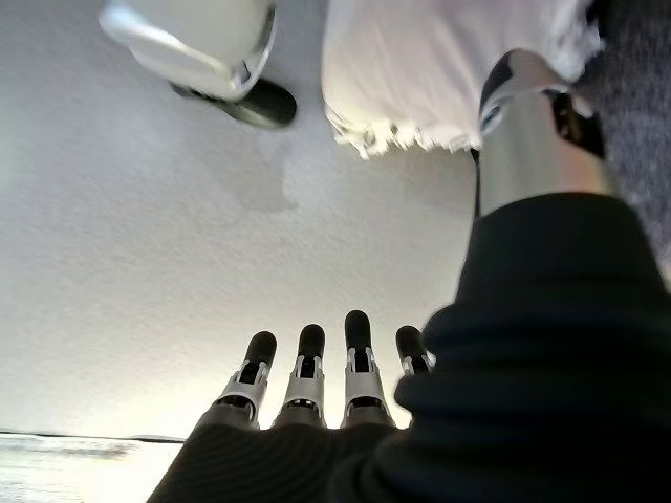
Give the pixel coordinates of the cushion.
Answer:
(440,73)

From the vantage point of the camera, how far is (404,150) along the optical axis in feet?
1.791

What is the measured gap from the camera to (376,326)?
0.659 metres
